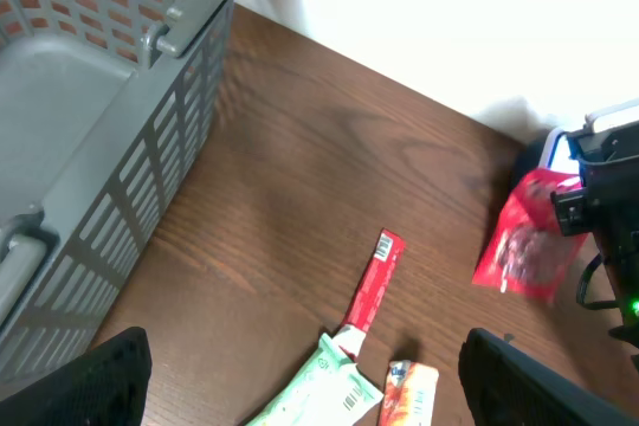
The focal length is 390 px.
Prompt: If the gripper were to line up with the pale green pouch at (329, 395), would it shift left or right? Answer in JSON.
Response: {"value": "right"}

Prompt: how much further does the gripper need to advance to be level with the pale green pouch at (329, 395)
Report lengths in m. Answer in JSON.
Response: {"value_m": 0.183}

